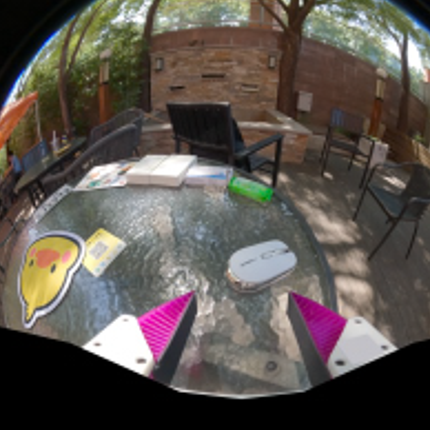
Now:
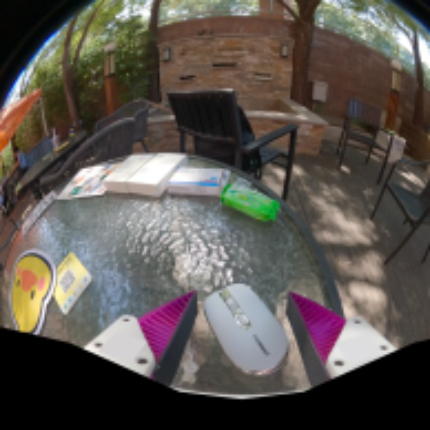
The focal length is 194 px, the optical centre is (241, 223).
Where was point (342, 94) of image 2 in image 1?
[326, 103]
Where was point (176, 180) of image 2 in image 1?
[191, 174]
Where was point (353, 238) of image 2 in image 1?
[337, 237]
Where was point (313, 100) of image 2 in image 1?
[298, 111]
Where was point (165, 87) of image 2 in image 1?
[156, 97]
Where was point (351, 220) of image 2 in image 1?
[334, 221]
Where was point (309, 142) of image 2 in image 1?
[293, 151]
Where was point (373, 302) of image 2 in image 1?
[359, 294]
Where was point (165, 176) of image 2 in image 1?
[182, 170]
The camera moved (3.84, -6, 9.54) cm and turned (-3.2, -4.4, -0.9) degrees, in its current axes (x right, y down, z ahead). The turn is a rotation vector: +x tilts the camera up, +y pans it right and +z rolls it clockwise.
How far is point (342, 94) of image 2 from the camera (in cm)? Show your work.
Match in image 1: (326, 103)
Lens distortion: too large to triangulate
Depth ~ 313.4 cm
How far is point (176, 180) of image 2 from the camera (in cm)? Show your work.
Match in image 1: (191, 174)
Lens distortion: too large to triangulate
Depth ~ 33.0 cm
